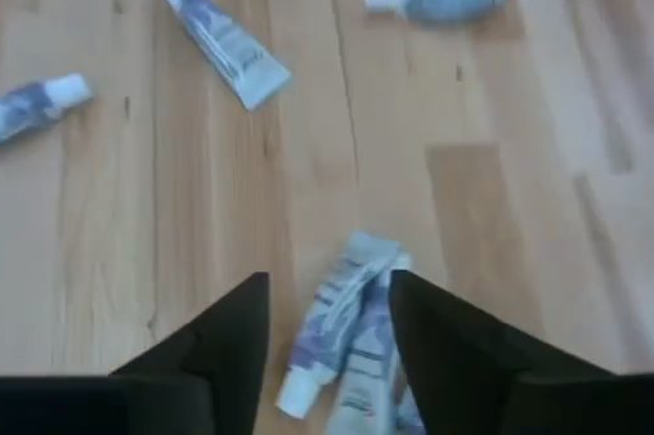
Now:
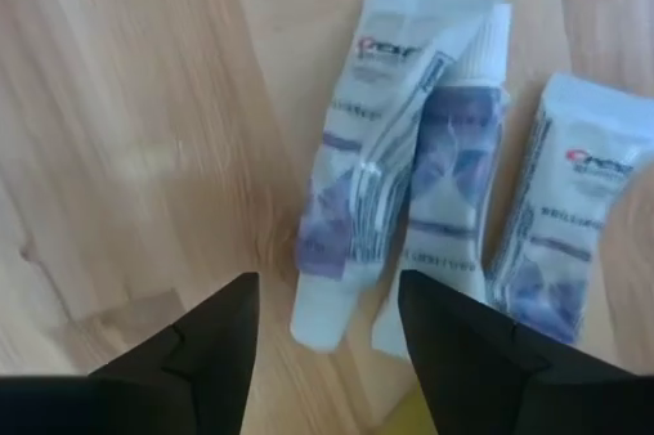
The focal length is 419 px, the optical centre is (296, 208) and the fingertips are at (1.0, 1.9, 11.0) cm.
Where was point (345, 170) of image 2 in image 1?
[323, 313]
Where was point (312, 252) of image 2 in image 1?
[298, 352]
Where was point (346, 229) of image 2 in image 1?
[319, 343]
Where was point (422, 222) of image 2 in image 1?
[358, 349]
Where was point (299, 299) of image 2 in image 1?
[285, 383]
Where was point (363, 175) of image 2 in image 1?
[332, 318]
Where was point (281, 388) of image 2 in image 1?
out of view
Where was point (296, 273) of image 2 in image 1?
[285, 368]
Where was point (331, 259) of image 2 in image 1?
[308, 358]
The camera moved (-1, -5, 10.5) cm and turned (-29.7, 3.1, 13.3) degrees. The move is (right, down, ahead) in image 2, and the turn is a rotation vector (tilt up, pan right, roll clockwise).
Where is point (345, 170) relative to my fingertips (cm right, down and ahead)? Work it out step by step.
Match in image 1: (323, 313)
Lens distortion: small
With the camera's turn undone = (323, 313) rotated by (29.7, -3.1, -13.3) degrees = (298, 86)
Shift in y = 86 − 170 = -84 px
Pixels from centre = 86 − 208 = -122 px
Depth = (focal length × move down − pixels from centre × move ahead) / shift = (419 × (-5) − (-122) × 10.5) / (-84) = (-2095 − (-1281)) / (-84) = -814 / (-84) = 9.7 cm
Right of the camera = (x − centre x) × depth / focal length = (345 − 296) × 9.7 / 419 = 1.1 cm
Down from the camera = (y − centre y) × depth / focal length = (170 − 208) × 9.7 / 419 = -0.9 cm
From the fingertips = (right, down, depth) − fingertips = (1.1, -0.9, 9.7) − (1.0, 1.9, 11.0) = (0.1, -2.8, -1.3) cm
If I closed now, would that point be between the fingertips? no
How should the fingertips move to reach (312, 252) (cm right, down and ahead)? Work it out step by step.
Match in image 1: (298, 352)
Lens distortion: small
With the camera's turn undone = (298, 352) rotated by (29.7, -3.1, -13.3) degrees = (282, 129)
Shift in y = 129 − 252 = -123 px
Pixels from centre = 129 − 208 = -79 px
Depth = (focal length × move down − pixels from centre × move ahead) / shift = (419 × (-5) − (-79) × 10.5) / (-123) = (-2095 − (-829.5)) / (-123) = -1265.5 / (-123) = 10.3 cm
Right of the camera = (x − centre x) × depth / focal length = (312 − 296) × 10.3 / 419 = 0.4 cm
Down from the camera = (y − centre y) × depth / focal length = (252 − 208) × 10.3 / 419 = 1.1 cm
From the fingertips = (right, down, depth) − fingertips = (0.4, 1.1, 10.3) − (1.0, 1.9, 11.0) = (-0.6, -0.8, -0.7) cm
If I closed now, would that point be between the fingertips? yes
